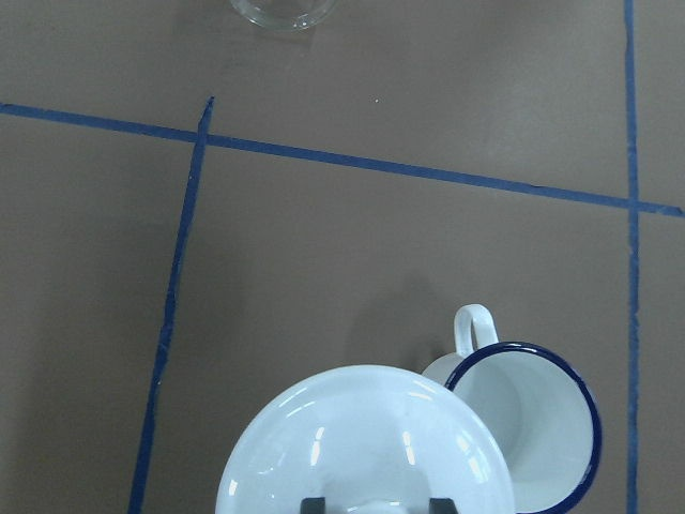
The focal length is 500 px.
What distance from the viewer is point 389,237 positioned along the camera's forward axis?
1.398ft

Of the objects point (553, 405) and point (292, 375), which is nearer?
point (553, 405)

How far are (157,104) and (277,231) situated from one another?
15.3 centimetres

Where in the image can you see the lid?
(370, 443)

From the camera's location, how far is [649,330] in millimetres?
435

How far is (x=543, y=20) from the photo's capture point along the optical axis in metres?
0.48

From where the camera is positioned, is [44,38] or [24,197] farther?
[44,38]

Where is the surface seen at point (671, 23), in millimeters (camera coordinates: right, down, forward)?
(333, -240, 500)

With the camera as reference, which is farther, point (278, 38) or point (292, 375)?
point (278, 38)

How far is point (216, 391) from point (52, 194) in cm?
21.0

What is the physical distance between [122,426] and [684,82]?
59.5cm

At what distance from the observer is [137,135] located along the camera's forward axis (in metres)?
0.42

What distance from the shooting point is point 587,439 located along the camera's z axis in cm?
31.2

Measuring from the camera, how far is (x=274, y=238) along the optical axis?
416 mm

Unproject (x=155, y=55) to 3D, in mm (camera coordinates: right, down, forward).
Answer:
(-165, -181, 439)

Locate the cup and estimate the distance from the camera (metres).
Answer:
(535,428), 0.345 metres

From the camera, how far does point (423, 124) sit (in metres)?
0.45

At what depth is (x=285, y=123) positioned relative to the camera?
0.44m

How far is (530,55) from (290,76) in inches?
9.04
